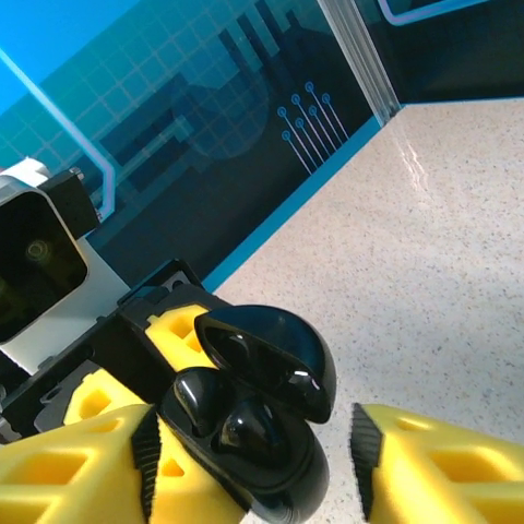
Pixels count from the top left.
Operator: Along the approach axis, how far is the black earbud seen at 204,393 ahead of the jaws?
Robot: approximately 1.1 centimetres
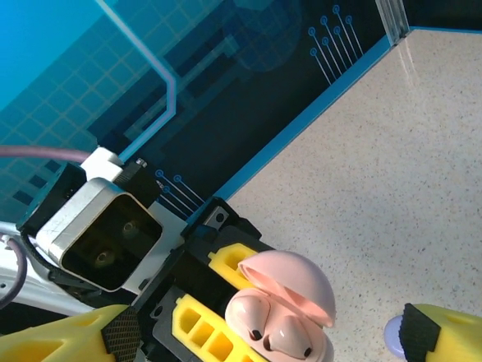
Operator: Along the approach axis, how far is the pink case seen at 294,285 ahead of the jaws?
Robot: approximately 2.5 centimetres
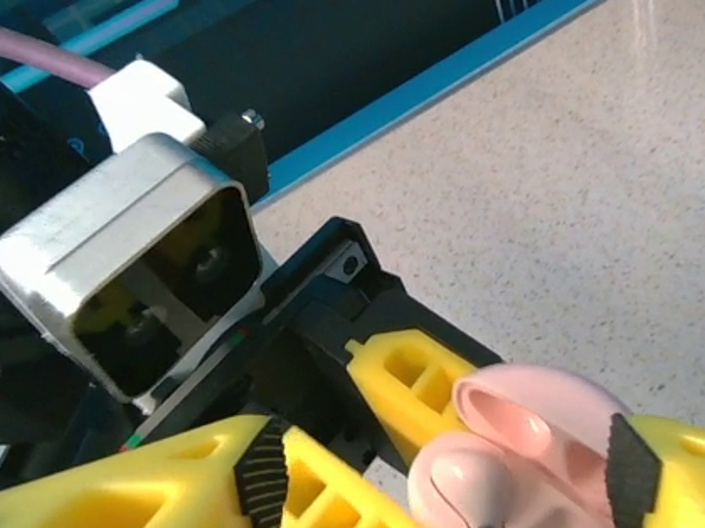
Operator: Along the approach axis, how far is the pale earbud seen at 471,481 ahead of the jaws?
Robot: approximately 2.3 centimetres
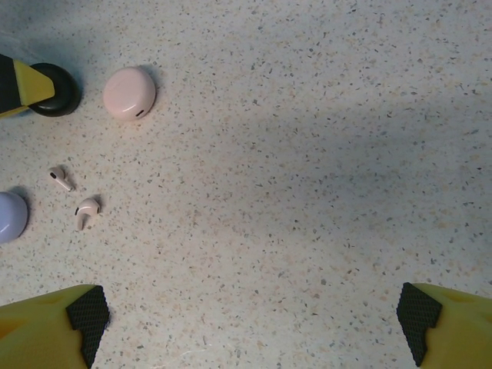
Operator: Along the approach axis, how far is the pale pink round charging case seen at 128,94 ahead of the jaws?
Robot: approximately 19.7 centimetres
